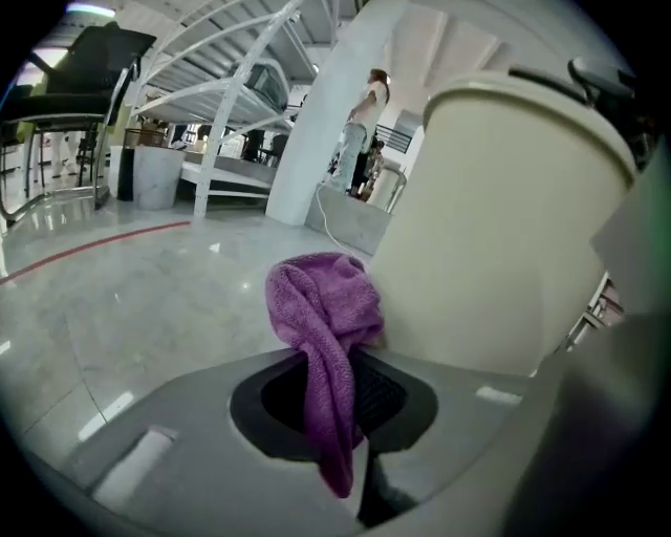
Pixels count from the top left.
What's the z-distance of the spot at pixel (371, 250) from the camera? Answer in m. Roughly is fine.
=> 1.06 meters
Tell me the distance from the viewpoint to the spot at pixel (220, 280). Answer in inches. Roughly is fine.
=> 13 inches
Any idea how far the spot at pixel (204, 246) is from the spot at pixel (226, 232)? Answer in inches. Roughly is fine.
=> 7 inches
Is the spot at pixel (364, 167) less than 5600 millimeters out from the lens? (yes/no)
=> Yes
